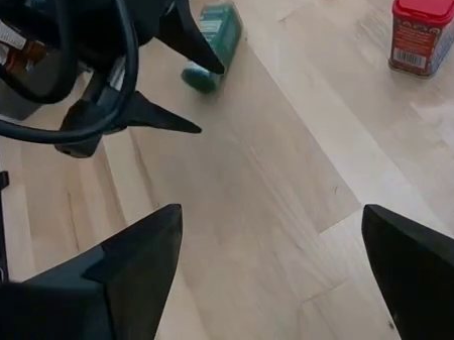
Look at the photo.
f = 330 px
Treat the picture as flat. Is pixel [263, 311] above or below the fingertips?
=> Pixel [263, 311] appears below the fingertips in the picture.
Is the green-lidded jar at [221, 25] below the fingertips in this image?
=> No.
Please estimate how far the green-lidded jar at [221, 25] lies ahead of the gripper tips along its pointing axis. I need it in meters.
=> The green-lidded jar at [221, 25] lies ahead of the gripper tips, along the gripper axis, by 0.316 m.
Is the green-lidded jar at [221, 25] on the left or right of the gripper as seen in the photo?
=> To bring the tool in line with the green-lidded jar at [221, 25], nudge it left.
